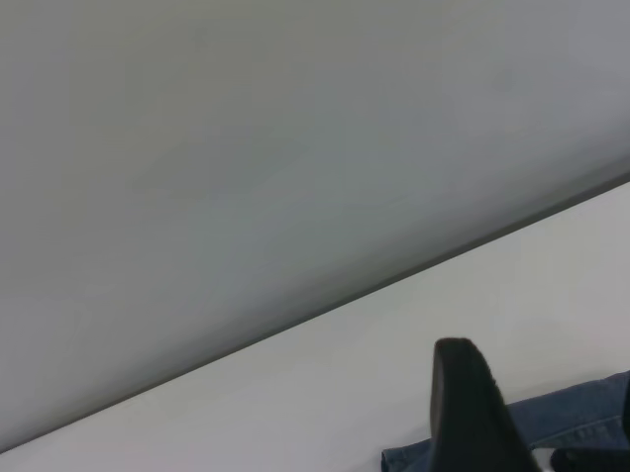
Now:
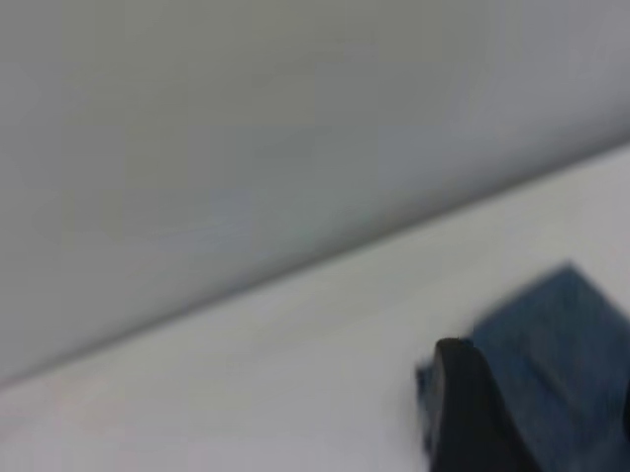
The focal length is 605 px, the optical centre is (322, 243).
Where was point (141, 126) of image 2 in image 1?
out of view
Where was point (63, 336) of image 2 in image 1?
out of view
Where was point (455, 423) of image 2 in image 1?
on the gripper
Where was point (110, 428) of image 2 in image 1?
out of view
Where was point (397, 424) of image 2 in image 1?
out of view
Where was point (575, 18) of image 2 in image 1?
out of view
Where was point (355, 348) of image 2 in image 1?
out of view
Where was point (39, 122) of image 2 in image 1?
out of view
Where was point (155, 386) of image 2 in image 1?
out of view
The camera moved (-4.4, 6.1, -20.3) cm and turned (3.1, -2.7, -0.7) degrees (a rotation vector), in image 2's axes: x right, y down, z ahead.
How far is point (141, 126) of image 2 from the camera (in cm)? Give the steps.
Match in image 1: out of view, so can't triangulate
Estimated depth ≈ 43.1 cm
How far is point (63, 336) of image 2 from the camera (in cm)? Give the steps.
Match in image 1: out of view, so can't triangulate
Estimated depth ≈ 57.1 cm
